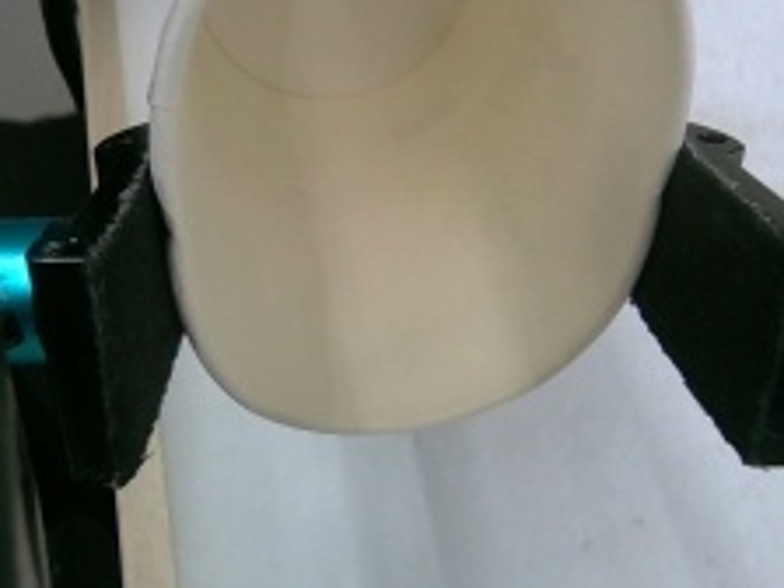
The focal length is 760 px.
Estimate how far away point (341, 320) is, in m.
0.11
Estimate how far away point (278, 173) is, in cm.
12.5
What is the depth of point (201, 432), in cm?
20.1
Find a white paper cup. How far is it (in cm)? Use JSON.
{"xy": [418, 99], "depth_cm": 14.3}
